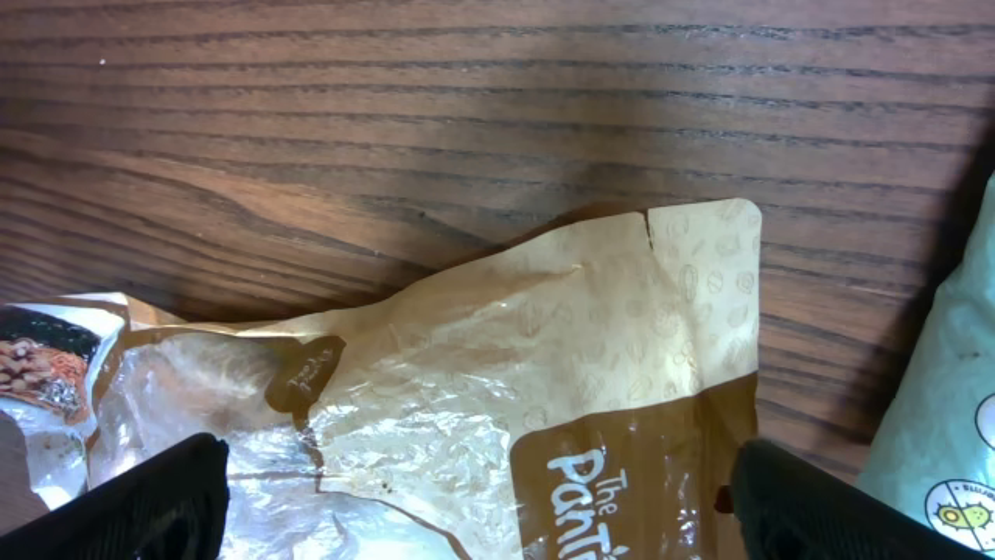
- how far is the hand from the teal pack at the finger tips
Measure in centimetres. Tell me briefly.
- The teal pack is located 8.6 cm from the end effector's fingertips.
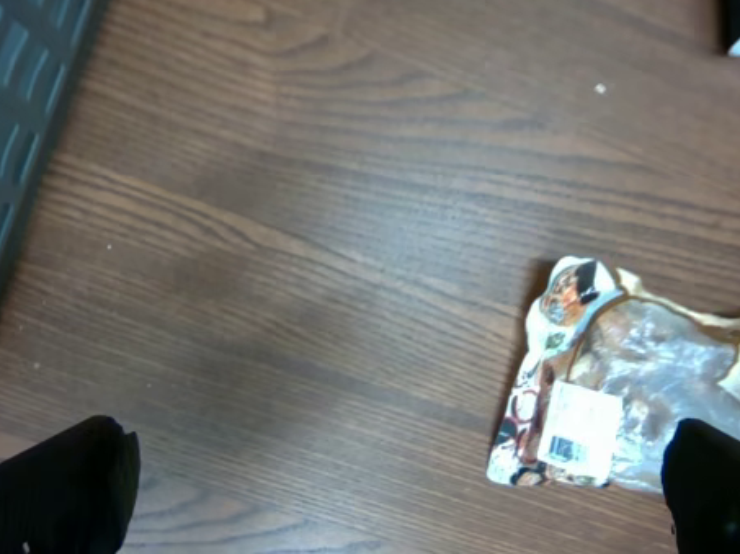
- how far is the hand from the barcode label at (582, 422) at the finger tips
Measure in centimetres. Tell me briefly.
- The barcode label at (582, 422) is located 25.9 cm from the end effector's fingertips.
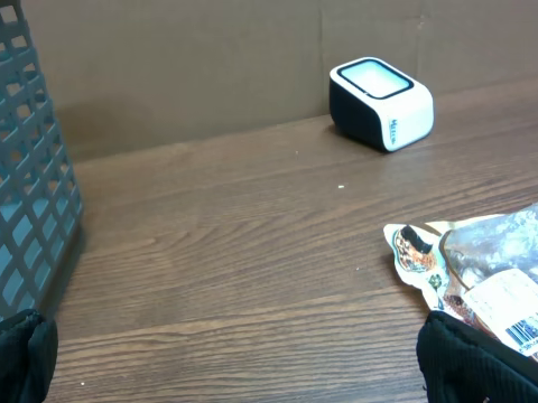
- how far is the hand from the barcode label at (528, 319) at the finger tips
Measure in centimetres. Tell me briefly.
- The barcode label at (528, 319) is located 22.2 cm from the end effector's fingertips.
